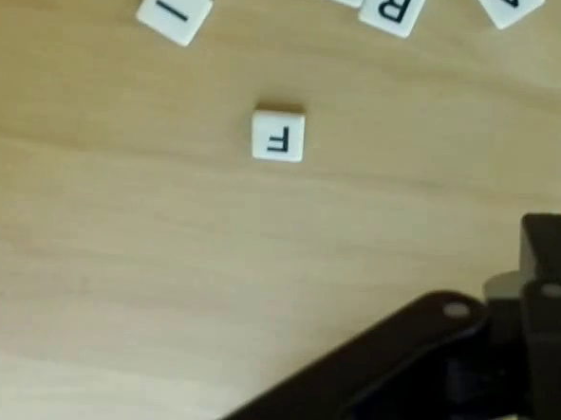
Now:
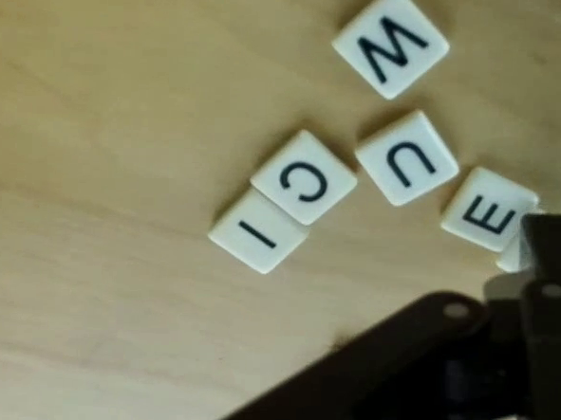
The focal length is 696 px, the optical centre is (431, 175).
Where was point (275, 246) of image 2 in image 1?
[188, 19]
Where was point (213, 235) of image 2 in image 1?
[139, 15]
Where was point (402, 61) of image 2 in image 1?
out of view
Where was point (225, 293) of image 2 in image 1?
[161, 70]
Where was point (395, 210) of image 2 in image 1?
out of view
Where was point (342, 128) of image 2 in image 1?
out of view
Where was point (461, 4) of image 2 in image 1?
out of view
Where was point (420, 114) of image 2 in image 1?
out of view
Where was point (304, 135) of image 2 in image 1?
out of view
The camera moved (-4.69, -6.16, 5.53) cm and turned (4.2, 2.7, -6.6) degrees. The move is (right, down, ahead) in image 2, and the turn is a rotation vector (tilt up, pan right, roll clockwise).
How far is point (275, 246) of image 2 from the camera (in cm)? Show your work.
In image 1: (188, 19)
Lens distortion: small
Corrected for the turn = (188, 19) rotated by (-4.2, -2.7, 6.6) degrees = (171, 41)
Parallax in y = 41 - 246 = -205 px
Pixels from centre = 41 - 175 = -134 px
Depth = (focal length * move down - pixels from centre * move ahead) / parallax = (696 * (-6.16) - (-134) * 5.53) / (-205) = (-4287.36 - (-741.02)) / (-205) = -3546.34 / (-205) = 17.3 cm
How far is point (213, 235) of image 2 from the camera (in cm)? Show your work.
In image 1: (139, 15)
Lens distortion: small
Corrected for the turn = (139, 15) rotated by (-4.2, -2.7, 6.6) degrees = (122, 31)
Parallax in y = 31 - 235 = -204 px
Pixels from centre = 31 - 175 = -144 px
Depth = (focal length * move down - pixels from centre * move ahead) / parallax = (696 * (-6.16) - (-144) * 5.53) / (-204) = (-4287.36 - (-796.32)) / (-204) = -3491.04 / (-204) = 17.1 cm
